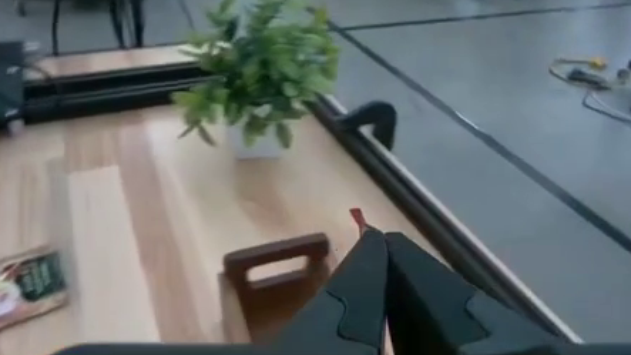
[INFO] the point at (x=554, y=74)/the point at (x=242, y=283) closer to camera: The point at (x=242, y=283).
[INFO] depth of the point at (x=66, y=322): 0.32 m.
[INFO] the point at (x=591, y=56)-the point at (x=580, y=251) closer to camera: The point at (x=580, y=251).
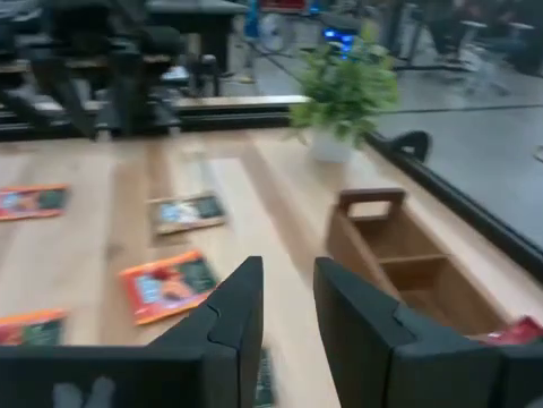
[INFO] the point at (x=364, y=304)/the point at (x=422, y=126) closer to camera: The point at (x=364, y=304).
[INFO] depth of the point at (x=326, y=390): 0.25 m.
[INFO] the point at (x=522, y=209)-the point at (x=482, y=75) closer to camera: The point at (x=522, y=209).
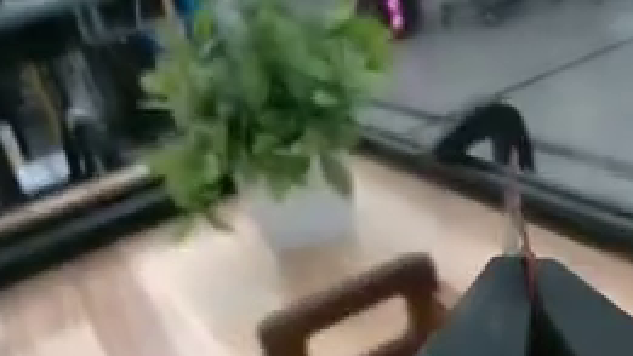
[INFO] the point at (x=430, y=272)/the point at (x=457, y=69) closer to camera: The point at (x=430, y=272).
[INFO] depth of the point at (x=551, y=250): 0.41 m.
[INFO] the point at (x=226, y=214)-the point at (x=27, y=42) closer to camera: The point at (x=226, y=214).
